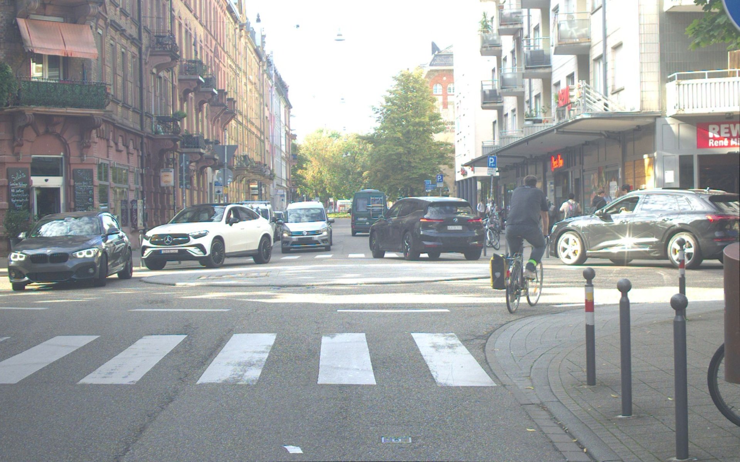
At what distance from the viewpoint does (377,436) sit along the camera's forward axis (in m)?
8.71

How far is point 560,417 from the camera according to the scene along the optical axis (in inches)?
371

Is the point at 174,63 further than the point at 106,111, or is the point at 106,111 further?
the point at 174,63

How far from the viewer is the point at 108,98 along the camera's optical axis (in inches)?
1621

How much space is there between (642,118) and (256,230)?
10573mm

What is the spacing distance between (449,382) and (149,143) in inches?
1621

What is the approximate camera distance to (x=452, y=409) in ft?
32.3

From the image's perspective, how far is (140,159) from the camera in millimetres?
49526

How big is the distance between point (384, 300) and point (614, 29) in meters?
21.8

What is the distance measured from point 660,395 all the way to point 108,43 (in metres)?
33.8

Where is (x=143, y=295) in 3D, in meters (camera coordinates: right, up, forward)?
(-3.66, -1.13, 21.52)

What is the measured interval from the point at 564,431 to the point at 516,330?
253 inches

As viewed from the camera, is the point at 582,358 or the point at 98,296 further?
the point at 98,296

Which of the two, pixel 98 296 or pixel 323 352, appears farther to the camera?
pixel 98 296

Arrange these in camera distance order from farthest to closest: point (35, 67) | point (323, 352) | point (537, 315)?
1. point (35, 67)
2. point (537, 315)
3. point (323, 352)

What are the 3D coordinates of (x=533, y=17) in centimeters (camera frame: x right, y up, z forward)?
(721, 902, 5738)

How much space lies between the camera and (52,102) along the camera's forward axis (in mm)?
39820

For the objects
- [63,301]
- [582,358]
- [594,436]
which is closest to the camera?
[594,436]

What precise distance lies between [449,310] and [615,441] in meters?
9.68

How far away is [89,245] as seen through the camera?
2437 cm

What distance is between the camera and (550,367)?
475 inches

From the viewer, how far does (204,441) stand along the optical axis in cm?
843

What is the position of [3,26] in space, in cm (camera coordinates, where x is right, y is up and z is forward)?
(-1098, 599, 3982)
